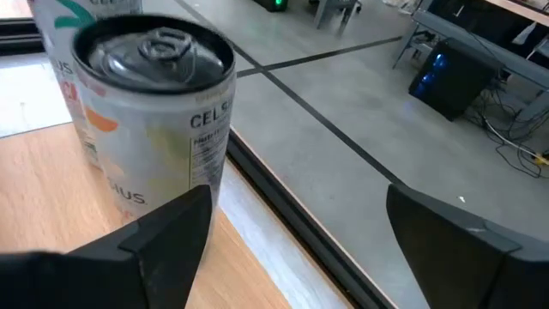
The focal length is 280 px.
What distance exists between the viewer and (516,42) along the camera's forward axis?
7.223ft

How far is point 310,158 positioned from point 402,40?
1.807 m

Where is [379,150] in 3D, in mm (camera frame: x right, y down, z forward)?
(660, -22, 1749)

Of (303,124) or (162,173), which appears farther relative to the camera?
(303,124)

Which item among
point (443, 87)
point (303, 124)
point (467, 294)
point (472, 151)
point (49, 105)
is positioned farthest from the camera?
point (443, 87)

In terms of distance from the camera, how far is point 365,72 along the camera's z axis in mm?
2488

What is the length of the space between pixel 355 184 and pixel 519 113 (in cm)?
196.8

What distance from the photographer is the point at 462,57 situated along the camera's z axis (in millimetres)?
2102

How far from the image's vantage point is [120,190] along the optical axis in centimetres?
13.3

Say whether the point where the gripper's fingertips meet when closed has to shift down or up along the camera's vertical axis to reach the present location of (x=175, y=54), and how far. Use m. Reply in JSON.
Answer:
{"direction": "up", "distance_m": 0.057}

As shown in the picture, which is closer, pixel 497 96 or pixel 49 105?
pixel 49 105

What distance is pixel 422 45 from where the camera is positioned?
253.5 centimetres

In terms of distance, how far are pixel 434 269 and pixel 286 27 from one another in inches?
117.60

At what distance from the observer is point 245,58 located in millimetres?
2157

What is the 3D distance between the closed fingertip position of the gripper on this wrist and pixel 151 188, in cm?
6.9

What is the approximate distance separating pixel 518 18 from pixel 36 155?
9.691ft

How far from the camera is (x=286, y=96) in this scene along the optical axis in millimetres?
1924

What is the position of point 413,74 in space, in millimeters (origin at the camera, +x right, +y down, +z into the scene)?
(1356, -776, 2697)

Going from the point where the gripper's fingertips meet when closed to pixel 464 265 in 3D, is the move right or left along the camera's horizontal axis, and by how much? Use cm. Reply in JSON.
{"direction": "right", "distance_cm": 3.8}

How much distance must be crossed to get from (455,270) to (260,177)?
0.831 ft

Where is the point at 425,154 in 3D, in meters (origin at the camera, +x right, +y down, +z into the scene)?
(0.999, -0.001, 1.842)

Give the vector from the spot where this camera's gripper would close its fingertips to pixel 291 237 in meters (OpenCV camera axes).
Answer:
(0.007, 0.067, 0.178)

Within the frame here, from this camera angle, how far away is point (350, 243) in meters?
1.241

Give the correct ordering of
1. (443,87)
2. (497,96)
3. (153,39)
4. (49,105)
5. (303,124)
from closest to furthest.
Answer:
(153,39), (49,105), (303,124), (443,87), (497,96)

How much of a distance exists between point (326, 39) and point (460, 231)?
3.002 metres

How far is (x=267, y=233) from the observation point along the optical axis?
283 mm

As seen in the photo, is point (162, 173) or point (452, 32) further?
point (452, 32)
